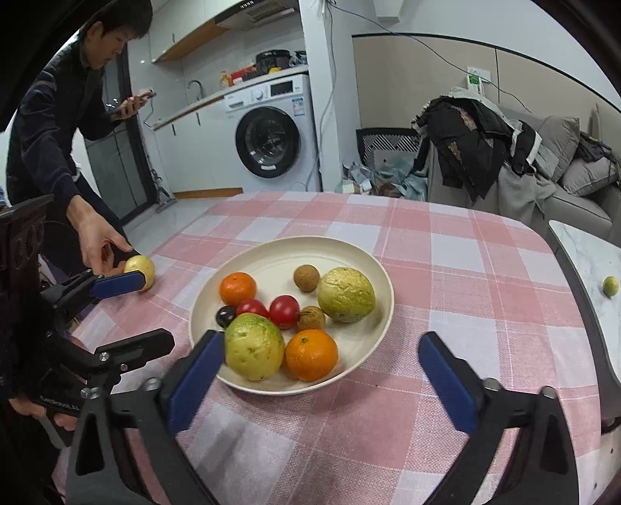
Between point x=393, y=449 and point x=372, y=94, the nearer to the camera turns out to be point x=393, y=449.
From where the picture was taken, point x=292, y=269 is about 28cm away.
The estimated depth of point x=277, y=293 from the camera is 25cm.
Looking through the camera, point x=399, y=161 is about 154cm away.
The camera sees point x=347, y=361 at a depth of 18cm.
